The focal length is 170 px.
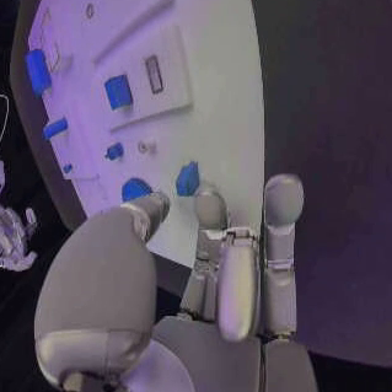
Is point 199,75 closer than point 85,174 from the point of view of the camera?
Yes

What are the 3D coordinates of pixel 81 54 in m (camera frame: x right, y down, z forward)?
(-0.127, -0.141, 0.144)

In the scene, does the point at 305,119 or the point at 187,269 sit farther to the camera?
the point at 187,269

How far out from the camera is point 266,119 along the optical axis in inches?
4.29

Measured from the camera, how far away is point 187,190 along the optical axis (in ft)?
0.459

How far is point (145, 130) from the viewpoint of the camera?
0.159m

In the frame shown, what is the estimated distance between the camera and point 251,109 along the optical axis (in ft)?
0.361

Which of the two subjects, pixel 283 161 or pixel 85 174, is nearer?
pixel 283 161

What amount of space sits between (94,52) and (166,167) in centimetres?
12.8

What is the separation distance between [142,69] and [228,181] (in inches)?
4.12

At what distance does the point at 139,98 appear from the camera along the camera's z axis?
13.6cm

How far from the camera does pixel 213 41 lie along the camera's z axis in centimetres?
9.9

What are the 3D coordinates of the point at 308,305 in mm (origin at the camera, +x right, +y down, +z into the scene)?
(139, 97, 157)

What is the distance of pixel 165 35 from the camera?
10.2 centimetres

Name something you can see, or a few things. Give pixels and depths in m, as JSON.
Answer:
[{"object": "board", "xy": [208, 38], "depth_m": 0.099}]

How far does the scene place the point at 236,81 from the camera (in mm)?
106

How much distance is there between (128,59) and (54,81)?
18.6 centimetres

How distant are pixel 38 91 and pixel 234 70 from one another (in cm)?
30.0
